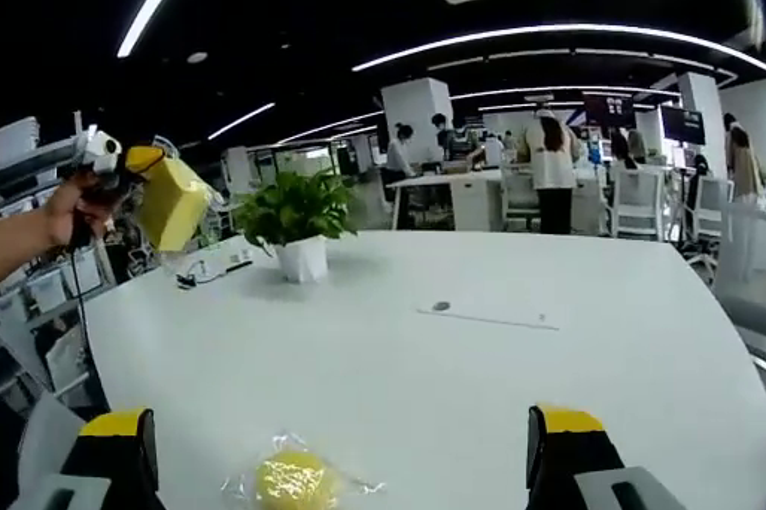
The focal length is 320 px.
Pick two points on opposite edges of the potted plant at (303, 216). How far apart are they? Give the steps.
Real size: about 27.4 cm
Edges: (275, 246), (340, 178)
Size in pixels = sqrt((340 - 275)^2 + (246 - 178)^2) = 94 px
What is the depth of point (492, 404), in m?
0.353
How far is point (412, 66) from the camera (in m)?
4.320
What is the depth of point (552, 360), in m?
0.393
